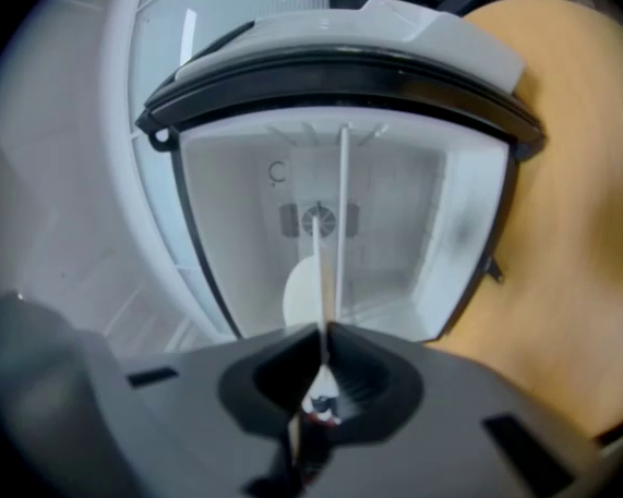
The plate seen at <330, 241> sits 39.7 cm from the camera.
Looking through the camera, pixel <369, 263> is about 42.1 cm away.
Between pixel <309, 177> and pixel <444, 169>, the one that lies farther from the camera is pixel <309, 177>.
